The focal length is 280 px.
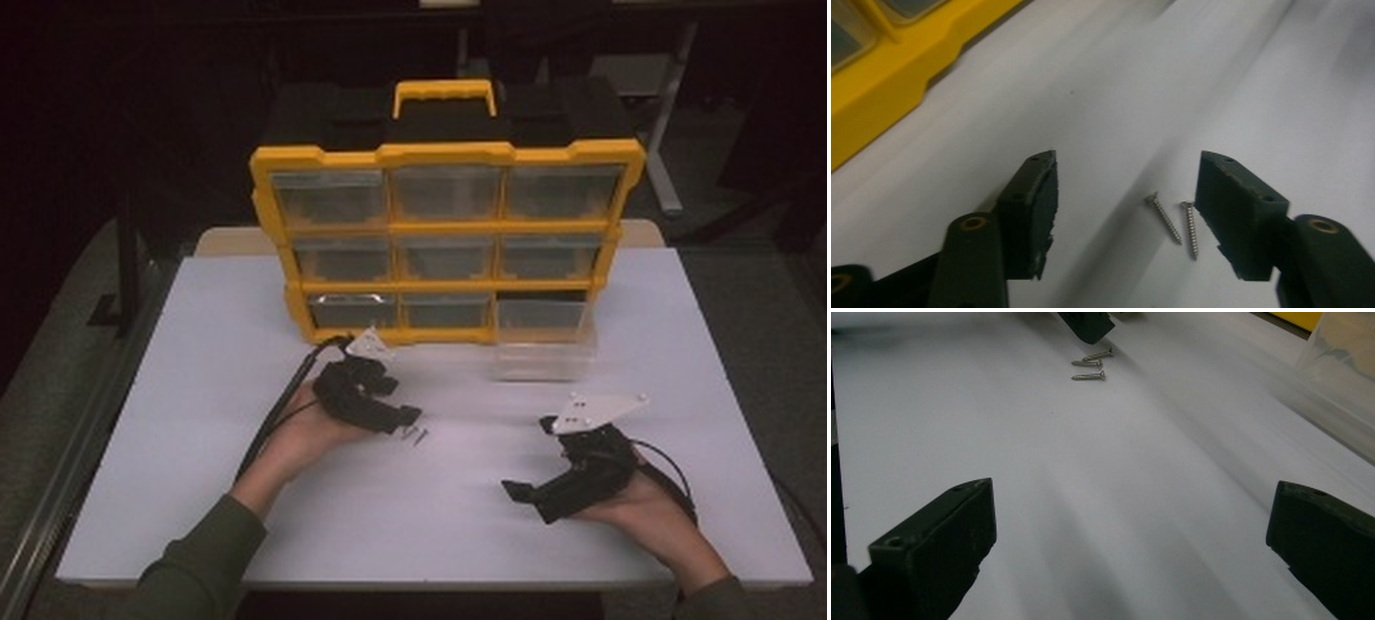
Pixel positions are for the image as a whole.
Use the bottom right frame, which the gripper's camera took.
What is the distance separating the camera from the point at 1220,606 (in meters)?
0.12

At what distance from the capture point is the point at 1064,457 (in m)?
0.17

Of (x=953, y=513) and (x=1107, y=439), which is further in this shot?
(x=1107, y=439)

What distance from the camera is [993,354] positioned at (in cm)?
22.8

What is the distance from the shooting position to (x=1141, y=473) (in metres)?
0.15

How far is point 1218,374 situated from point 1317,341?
58 mm

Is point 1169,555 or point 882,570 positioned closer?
point 882,570

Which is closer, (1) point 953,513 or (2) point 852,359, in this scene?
(1) point 953,513

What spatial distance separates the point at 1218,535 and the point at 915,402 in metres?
0.22

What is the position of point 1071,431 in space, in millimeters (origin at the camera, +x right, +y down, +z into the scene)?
(-19, -22, 175)

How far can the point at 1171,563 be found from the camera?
0.13 m

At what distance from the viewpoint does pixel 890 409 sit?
20.3 centimetres

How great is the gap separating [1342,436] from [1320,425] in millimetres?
12

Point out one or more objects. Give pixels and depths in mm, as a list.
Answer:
- screws (1088, 363): 208 mm

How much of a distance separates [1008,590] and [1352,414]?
0.21 m

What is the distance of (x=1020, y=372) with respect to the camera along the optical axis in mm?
212

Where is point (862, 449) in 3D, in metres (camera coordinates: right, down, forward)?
(-0.159, -0.012, 0.183)

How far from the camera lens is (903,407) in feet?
0.66
